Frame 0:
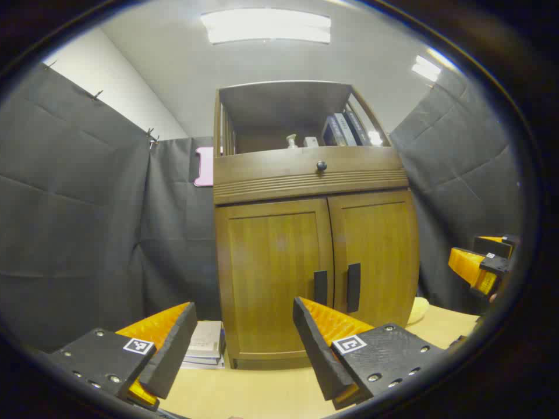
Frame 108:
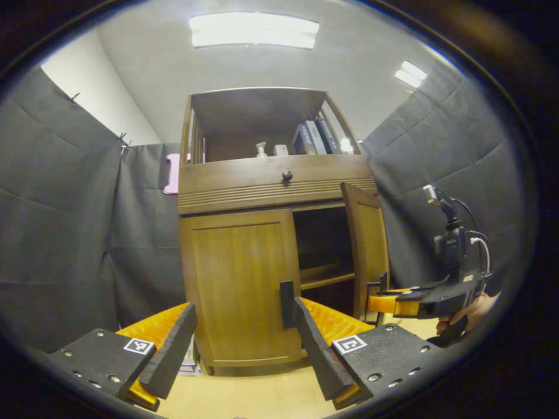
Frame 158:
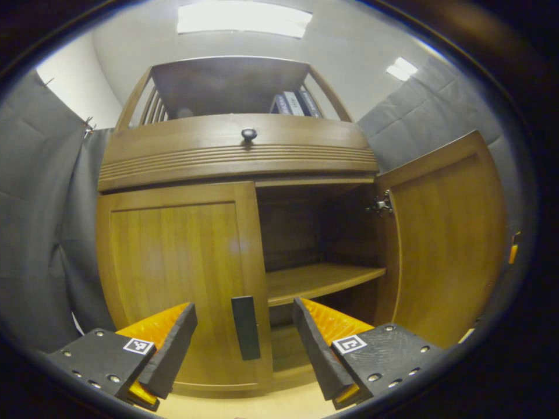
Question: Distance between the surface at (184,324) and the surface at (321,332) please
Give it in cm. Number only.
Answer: 8.8

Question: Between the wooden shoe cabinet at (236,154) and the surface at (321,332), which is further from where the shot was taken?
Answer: wooden shoe cabinet at (236,154)

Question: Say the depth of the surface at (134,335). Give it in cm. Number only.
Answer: 5.4

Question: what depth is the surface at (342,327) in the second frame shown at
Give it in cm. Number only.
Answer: 8.5

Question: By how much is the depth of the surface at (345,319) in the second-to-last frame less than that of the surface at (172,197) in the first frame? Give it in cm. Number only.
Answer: 63.2

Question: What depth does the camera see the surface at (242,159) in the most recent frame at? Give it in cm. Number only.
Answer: 23.0

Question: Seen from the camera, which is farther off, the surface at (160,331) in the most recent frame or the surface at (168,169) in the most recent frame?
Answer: surface at (168,169) in the most recent frame

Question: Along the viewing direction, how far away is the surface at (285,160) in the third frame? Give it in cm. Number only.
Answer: 24.8

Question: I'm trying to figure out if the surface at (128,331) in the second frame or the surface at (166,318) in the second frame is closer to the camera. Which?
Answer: surface at (128,331) in the second frame

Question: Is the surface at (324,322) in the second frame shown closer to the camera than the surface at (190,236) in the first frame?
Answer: yes

